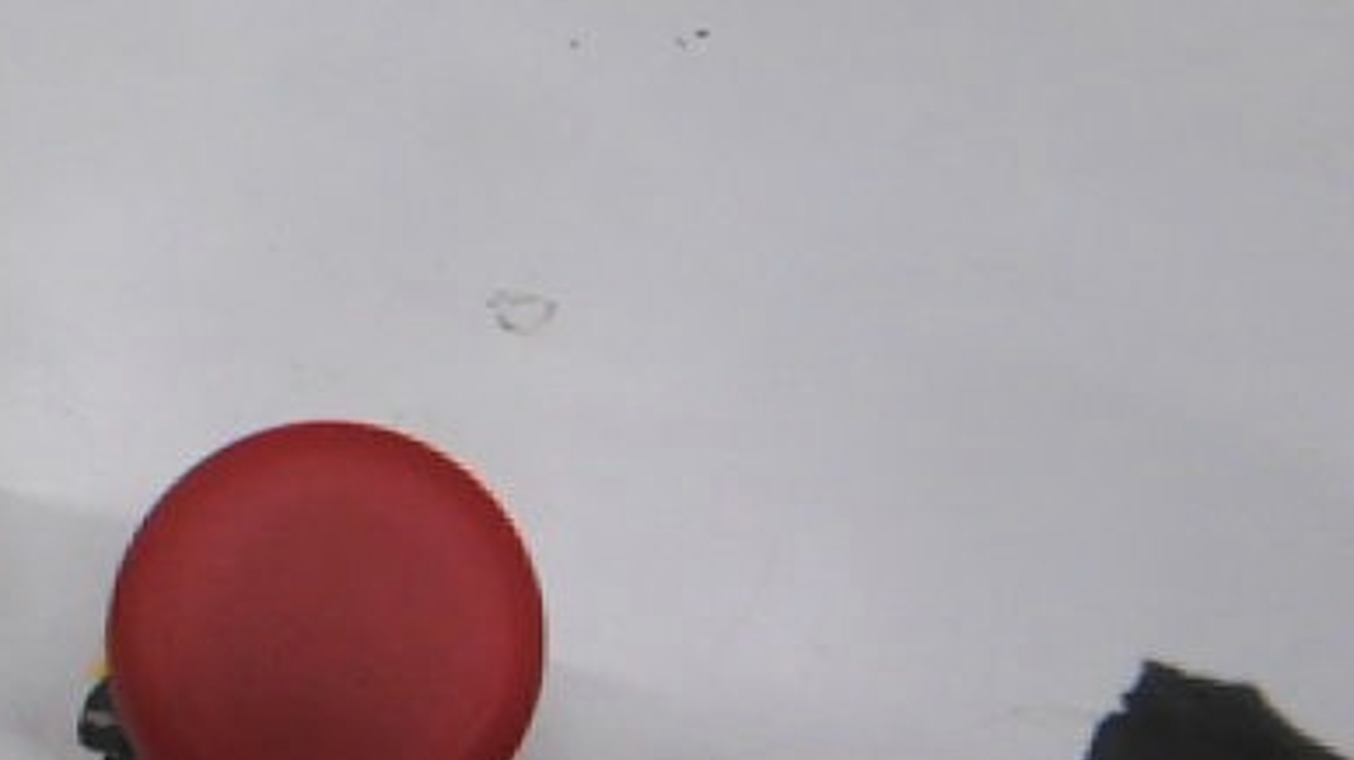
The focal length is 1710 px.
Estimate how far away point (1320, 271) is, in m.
0.271
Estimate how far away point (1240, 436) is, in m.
0.260
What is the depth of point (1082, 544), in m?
0.250
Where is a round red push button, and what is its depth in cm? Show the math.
Location: (327, 639)
Edges: (112, 587), (540, 694)
Size in pixels = sqrt((540 - 112)**2 + (694 - 587)**2) = 441 px
Physical size ~ 3.9 cm
Depth = focal length * physical size / size in pixels = 1710 * 3.9 / 441 = 15.1 cm
